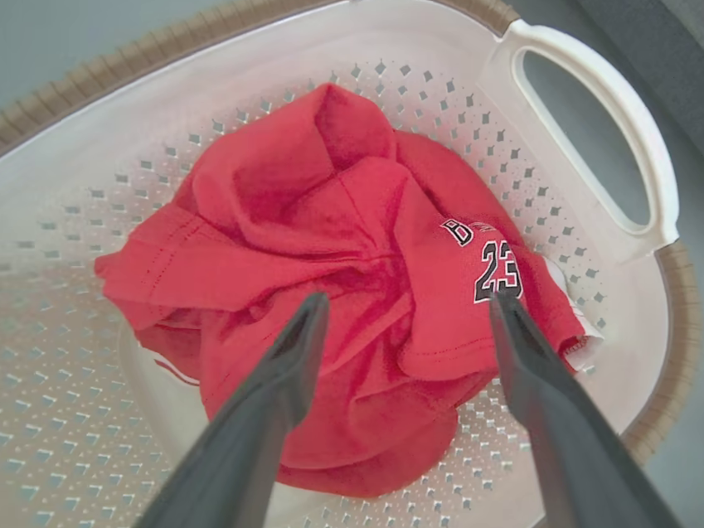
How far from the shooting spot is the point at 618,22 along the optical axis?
0.865 ft

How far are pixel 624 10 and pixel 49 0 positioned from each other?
1.359 feet

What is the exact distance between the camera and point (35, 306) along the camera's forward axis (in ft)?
0.717

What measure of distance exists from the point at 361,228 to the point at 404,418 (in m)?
0.096

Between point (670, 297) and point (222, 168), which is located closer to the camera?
point (670, 297)

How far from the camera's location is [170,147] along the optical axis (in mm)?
216

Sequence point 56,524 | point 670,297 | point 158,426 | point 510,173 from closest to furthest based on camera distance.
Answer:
point 670,297, point 56,524, point 510,173, point 158,426

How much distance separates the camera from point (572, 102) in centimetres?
32.7

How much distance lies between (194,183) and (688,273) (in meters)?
0.223

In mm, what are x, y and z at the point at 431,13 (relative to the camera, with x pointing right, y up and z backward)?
(38, 119, -191)

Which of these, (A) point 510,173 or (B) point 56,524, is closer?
(B) point 56,524

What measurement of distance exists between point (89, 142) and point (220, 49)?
0.070m

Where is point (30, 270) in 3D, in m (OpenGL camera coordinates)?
(-0.156, -0.004, -0.211)

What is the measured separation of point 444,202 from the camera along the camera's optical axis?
8.89 inches

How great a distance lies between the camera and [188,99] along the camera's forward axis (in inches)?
7.87

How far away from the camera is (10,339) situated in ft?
0.665

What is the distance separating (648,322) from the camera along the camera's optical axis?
0.498ft

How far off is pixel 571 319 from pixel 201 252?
0.587ft

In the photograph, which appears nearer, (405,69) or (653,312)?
(653,312)

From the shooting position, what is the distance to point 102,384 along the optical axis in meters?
0.243

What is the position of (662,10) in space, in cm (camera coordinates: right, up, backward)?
(19.0, 15.8, -22.4)

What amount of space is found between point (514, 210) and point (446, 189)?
1.67 inches

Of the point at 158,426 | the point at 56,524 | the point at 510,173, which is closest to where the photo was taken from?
the point at 56,524
